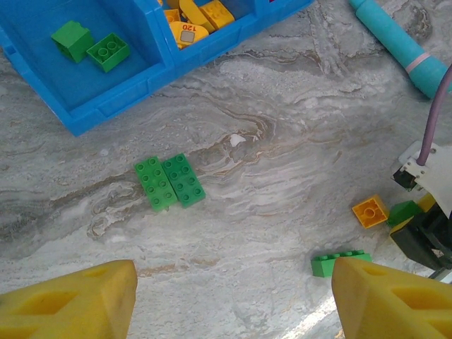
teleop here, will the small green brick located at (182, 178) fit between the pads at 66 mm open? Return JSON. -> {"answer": true}
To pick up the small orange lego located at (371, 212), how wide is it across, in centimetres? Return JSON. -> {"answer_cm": 3.7}
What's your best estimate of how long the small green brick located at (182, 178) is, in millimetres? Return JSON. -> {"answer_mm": 64}
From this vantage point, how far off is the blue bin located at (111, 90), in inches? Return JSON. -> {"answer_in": 13.2}
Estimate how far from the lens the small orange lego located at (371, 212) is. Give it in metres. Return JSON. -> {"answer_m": 0.366}
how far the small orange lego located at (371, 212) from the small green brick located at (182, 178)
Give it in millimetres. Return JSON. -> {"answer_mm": 252}
